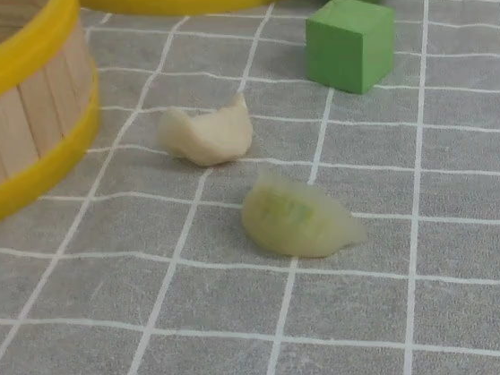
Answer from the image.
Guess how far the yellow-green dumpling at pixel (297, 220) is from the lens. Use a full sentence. The camera sees the yellow-green dumpling at pixel (297, 220) at a depth of 33.2 centimeters.
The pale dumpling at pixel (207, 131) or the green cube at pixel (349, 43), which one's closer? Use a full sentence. Measured from the camera, the closer of the green cube at pixel (349, 43) and the pale dumpling at pixel (207, 131) is the pale dumpling.
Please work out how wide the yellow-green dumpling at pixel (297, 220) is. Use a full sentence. Edge to edge, the yellow-green dumpling at pixel (297, 220) spans 3.2 centimeters.
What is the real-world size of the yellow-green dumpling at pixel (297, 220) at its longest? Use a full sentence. The estimate for the length of the yellow-green dumpling at pixel (297, 220) is 5.4 centimeters.
